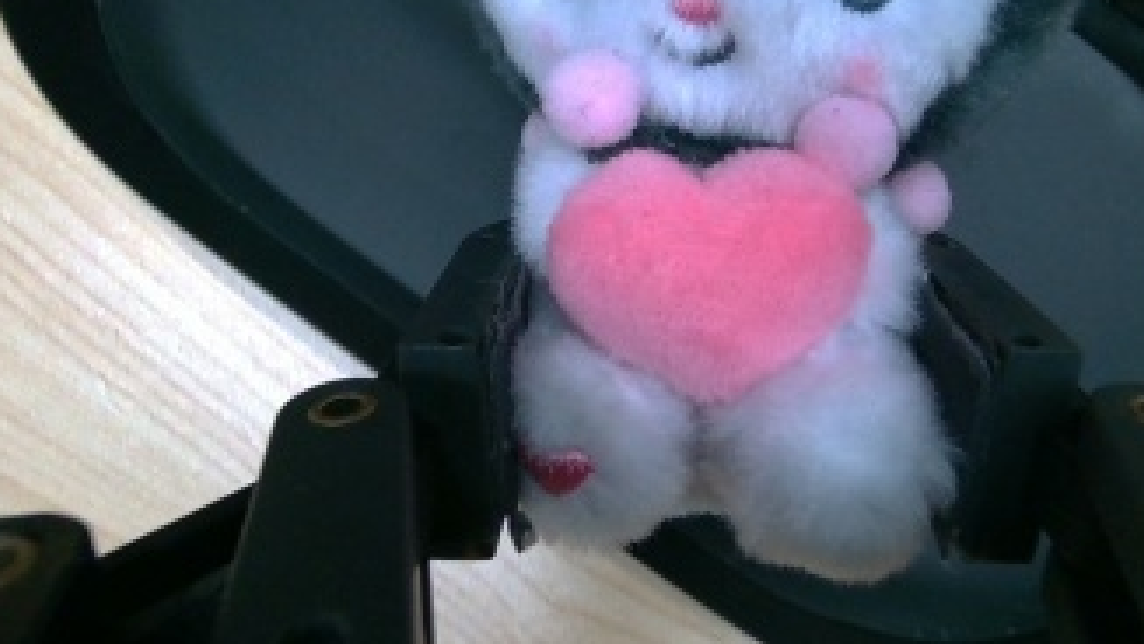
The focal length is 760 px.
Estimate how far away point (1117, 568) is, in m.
0.062
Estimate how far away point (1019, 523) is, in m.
0.075
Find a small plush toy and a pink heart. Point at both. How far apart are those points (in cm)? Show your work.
Small plush toy: pixel (725, 162), depth ≈ 6.5 cm
Pink heart: pixel (711, 260), depth ≈ 6.1 cm
Gap across the image ≈ 0.8 cm
Depth gap = 6.5 - 6.1 = 0.4 cm
Straight-line distance = √(gap across the image² + depth gap²) = √(0.8² + 0.4²) = 0.9 cm
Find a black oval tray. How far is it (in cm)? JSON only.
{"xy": [236, 96], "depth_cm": 17.3}
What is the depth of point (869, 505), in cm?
6.5
